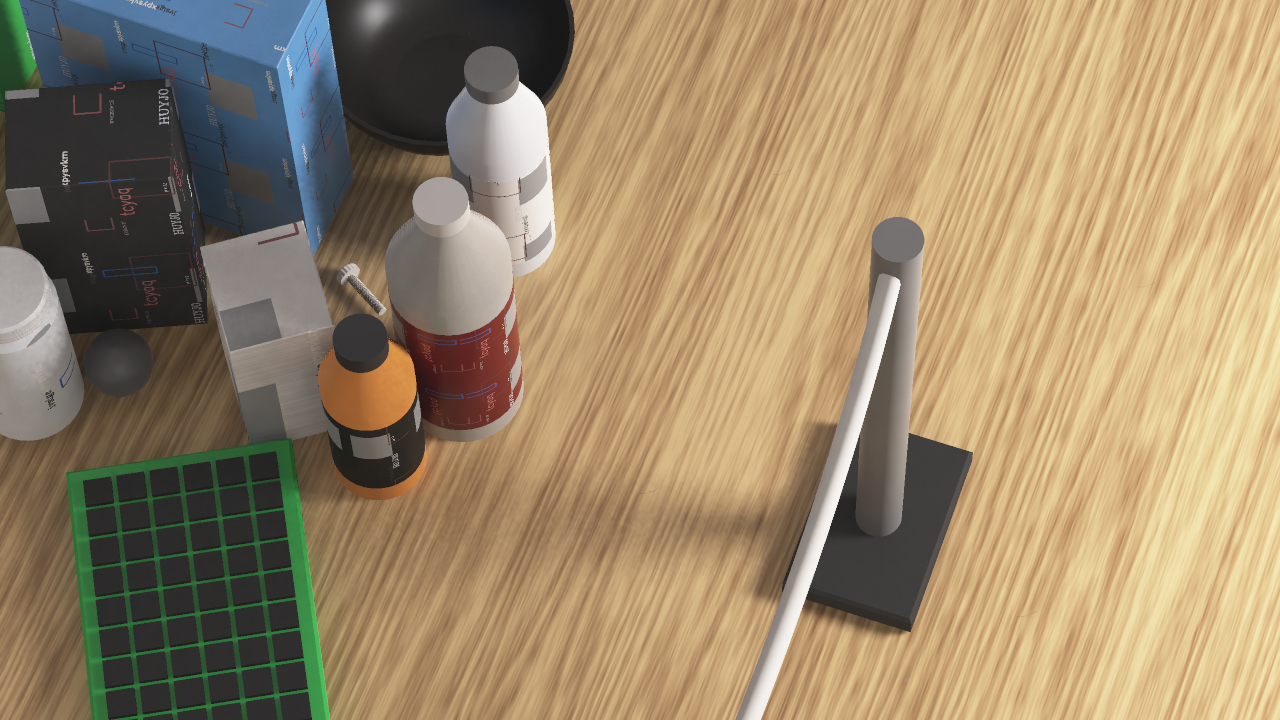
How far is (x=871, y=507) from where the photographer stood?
224.7 centimetres

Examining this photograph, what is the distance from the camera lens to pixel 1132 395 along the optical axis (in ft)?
7.656

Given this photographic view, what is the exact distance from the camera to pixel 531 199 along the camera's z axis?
91.05 inches

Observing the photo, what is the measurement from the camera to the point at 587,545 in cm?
229.5

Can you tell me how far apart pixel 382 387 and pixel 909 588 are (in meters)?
0.317

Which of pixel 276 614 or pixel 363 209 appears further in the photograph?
pixel 363 209

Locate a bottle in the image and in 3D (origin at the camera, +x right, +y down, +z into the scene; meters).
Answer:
(504, 155), at (-0.076, -0.115, 2.264)

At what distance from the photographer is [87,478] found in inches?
90.79

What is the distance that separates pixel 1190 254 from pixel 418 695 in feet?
1.730

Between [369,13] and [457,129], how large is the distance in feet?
0.679

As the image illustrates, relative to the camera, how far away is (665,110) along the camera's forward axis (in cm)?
243.3

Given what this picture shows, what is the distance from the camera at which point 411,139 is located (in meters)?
2.362

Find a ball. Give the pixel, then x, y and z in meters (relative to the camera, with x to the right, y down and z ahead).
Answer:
[118,362], at (-0.299, 0.001, 2.315)

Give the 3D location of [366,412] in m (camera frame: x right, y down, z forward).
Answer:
(-0.150, 0.029, 2.221)

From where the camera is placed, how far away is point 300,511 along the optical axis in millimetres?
2295

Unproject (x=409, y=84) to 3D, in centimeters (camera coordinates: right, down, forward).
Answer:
(-13.9, -16.6, 244.1)

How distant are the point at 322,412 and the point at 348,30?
0.857 feet

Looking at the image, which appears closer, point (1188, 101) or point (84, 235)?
point (84, 235)

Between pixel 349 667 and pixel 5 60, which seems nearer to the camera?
pixel 349 667
